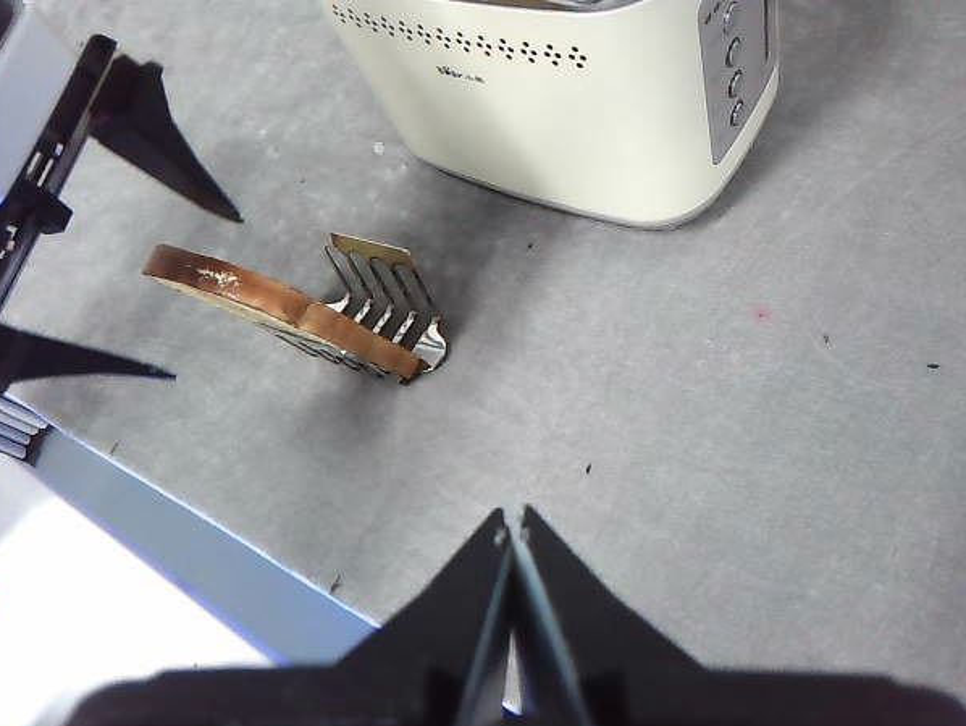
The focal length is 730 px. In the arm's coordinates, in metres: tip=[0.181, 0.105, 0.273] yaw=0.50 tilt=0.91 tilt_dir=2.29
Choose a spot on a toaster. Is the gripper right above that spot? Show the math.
Toaster: pixel (621, 112)
Where the gripper would land: (655, 714)
Gap right in the picture ≈ 0.016 m (measured parallel to the ground, though from here the point appears left of the landing spot)
Gap up in the picture ≈ 0.265 m
Picture right, in the arm's axes = (cos(yaw), sin(yaw)) = (cos(0.50), sin(0.50)) = (0.878, 0.479)
Picture up, in the arm's axes = (-sin(yaw), cos(yaw)) = (-0.479, 0.878)
Move = gap right × picture right + gap up × picture up = 0.016 × (0.878, 0.479) + 0.265 × (-0.479, 0.878) = (-0.113, 0.240) m
Goal = tip + move = (0.181, 0.105) + (-0.113, 0.240) = (0.068, 0.345) m
Length of the move = √((-0.113)² + 0.240²) = 0.265 m
Lined up (within 0.02 m)? 0.265 ≥ 0.02, so no
